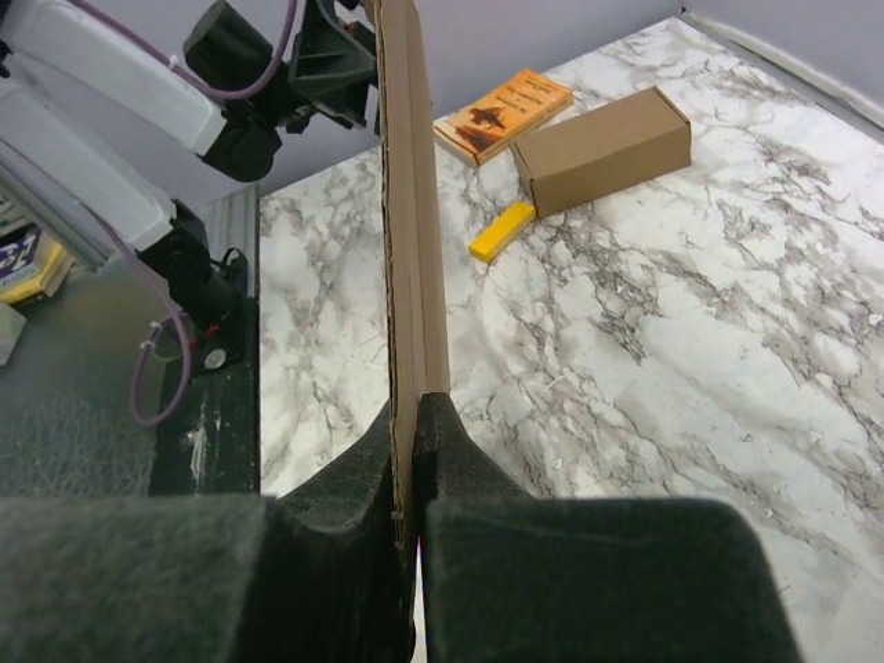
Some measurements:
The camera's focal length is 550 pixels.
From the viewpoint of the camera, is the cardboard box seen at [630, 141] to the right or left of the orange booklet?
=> right
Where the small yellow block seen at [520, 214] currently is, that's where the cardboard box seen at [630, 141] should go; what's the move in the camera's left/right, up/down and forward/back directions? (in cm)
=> left 12; down 7; forward 4
